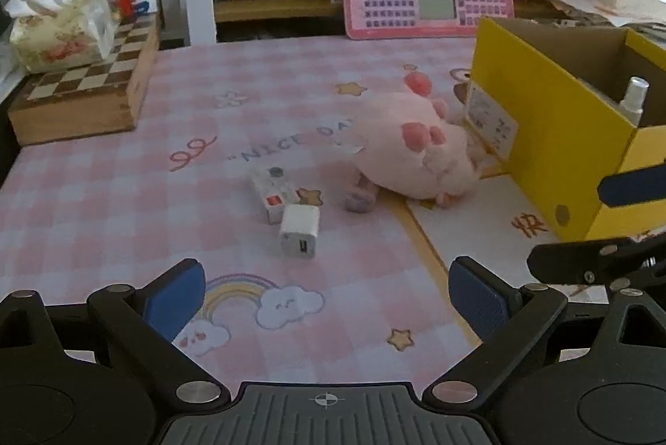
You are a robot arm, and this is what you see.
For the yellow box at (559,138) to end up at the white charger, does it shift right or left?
Left.
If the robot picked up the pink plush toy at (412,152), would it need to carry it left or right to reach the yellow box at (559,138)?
Right.
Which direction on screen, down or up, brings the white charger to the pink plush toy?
Up.
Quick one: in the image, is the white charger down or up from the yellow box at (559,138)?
Down.
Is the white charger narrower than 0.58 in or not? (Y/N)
N.
